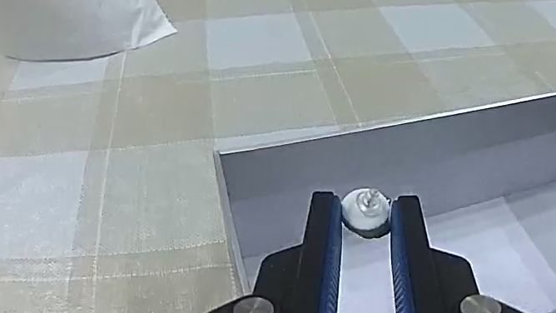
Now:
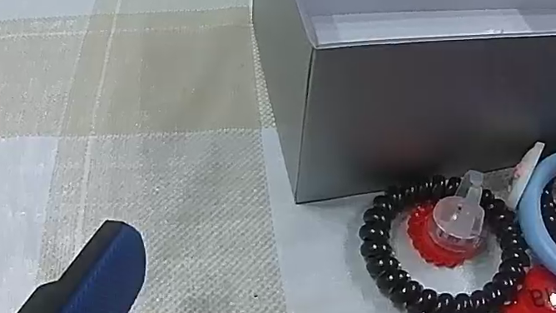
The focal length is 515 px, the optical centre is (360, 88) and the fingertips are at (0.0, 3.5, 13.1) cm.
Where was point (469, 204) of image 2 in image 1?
out of view
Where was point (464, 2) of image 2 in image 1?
[448, 203]
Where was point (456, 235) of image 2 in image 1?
out of view
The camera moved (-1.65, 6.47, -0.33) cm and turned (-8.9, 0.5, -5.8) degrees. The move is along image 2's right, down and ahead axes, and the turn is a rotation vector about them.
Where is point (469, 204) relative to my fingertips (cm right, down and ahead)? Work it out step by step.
Match in image 1: out of view, so can't triangulate
Depth by eye ≈ 14.9 cm
Right of the camera ≈ 3.2 cm
Down from the camera ≈ 3.5 cm
Offset = (right, down, depth) - fingertips = (3.2, 3.5, 14.9) - (0.0, 3.5, 13.1) = (3.2, 0.0, 1.8) cm
Between the fingers? no
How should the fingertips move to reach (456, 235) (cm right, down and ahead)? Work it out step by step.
Match in image 1: out of view, so can't triangulate
Depth by eye ≈ 14.5 cm
Right of the camera ≈ 2.8 cm
Down from the camera ≈ 4.3 cm
Offset = (right, down, depth) - fingertips = (2.8, 4.3, 14.5) - (0.0, 3.5, 13.1) = (2.8, 0.8, 1.4) cm
Between the fingers? maybe
